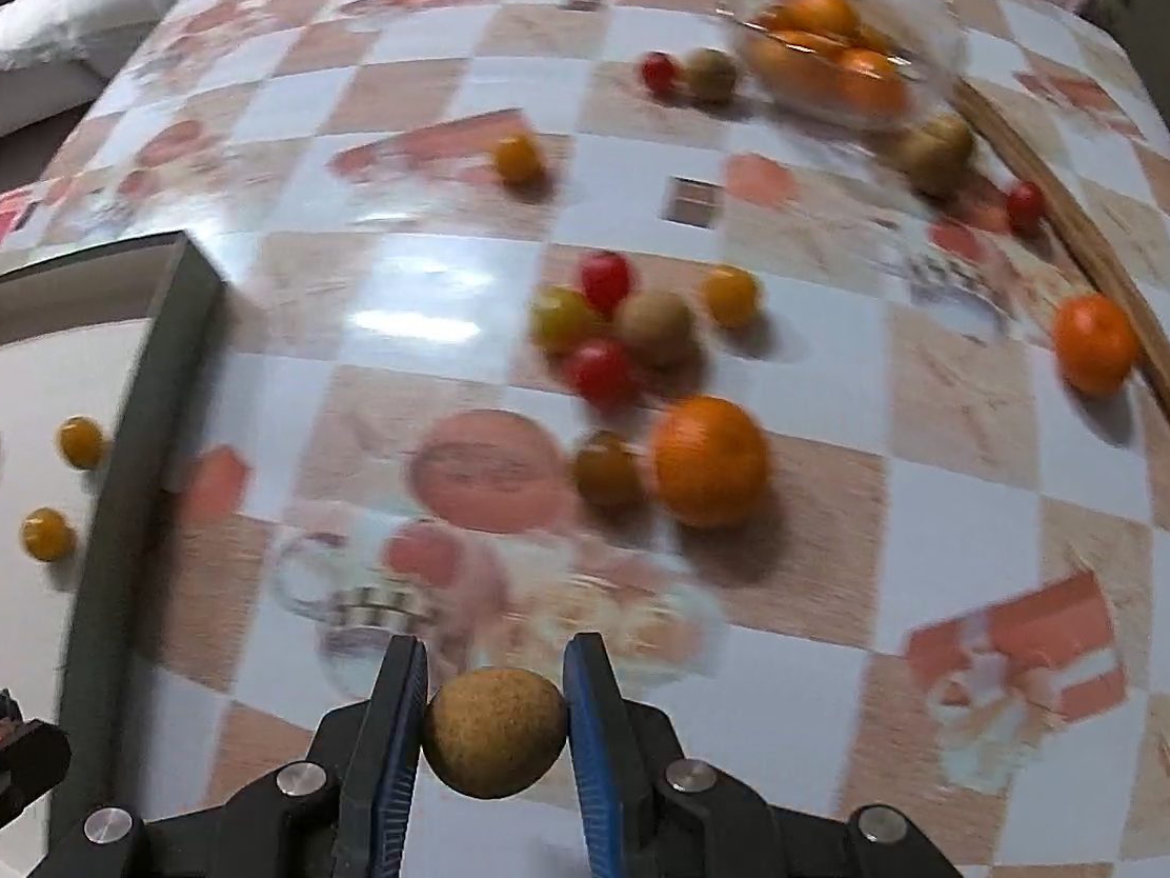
Not the length, the width: how wide is the red tomato at (x=598, y=371)? Tell me briefly.
0.020 metres or so.
how far away is the brown fruit at (x=492, y=722) from the camera in this shot
Tell me briefly.
0.106 metres.
How far apart are the brown fruit at (x=492, y=722) and the tangerine at (x=708, y=446) in real space, point to point? Tell me briefly.
0.100 metres or so.
